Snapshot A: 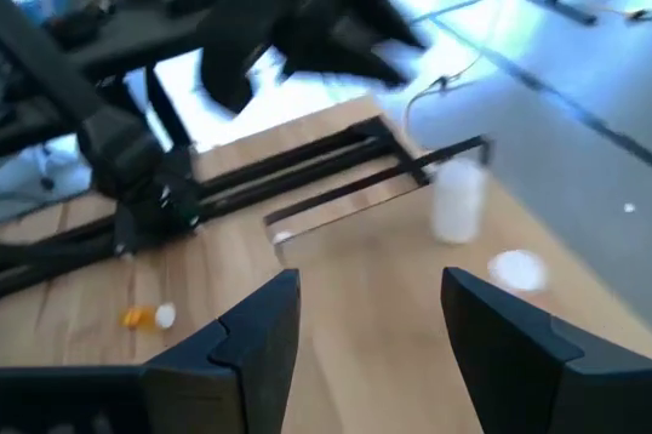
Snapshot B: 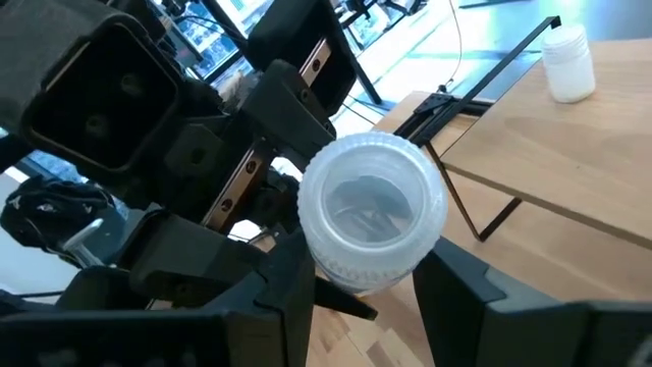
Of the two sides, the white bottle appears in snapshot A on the right.
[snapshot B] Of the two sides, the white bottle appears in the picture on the right.
